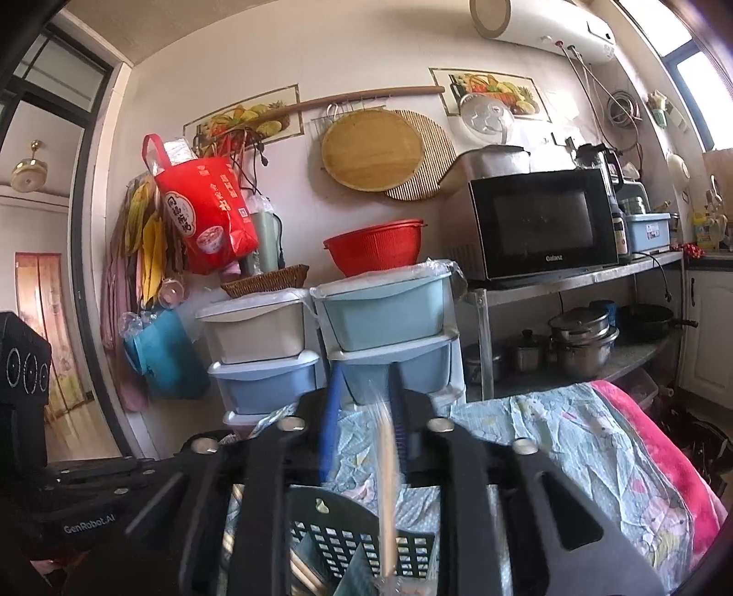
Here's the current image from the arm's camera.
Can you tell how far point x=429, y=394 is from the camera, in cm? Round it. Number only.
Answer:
71
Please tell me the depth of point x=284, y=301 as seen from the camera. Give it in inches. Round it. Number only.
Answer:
27
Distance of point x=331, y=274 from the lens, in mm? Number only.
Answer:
1010
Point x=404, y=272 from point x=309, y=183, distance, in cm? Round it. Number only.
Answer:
59
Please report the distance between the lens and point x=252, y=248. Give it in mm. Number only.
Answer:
902
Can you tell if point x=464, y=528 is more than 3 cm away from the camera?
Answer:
Yes
